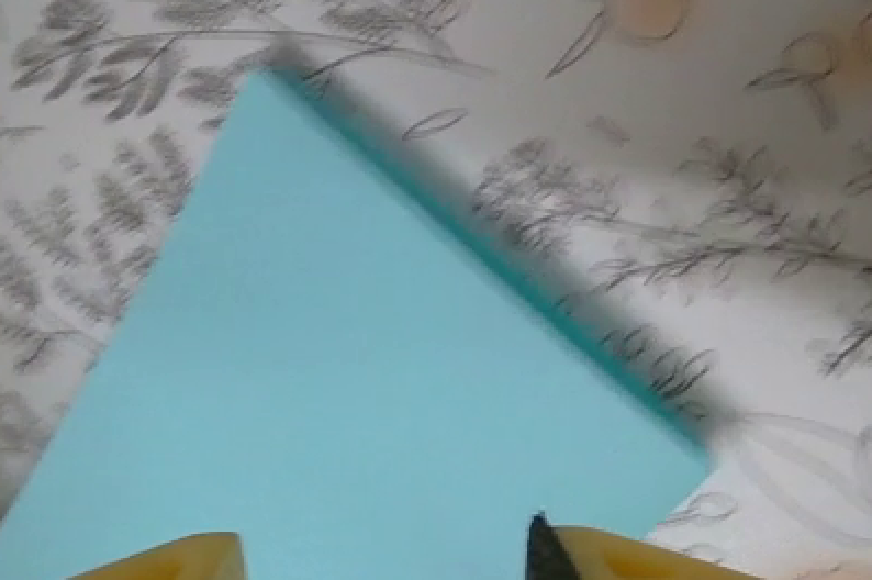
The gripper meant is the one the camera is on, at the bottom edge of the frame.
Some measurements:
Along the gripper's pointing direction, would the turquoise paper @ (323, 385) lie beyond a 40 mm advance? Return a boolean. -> True
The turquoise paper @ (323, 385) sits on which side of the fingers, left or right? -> It's left for the turquoise paper @ (323, 385).
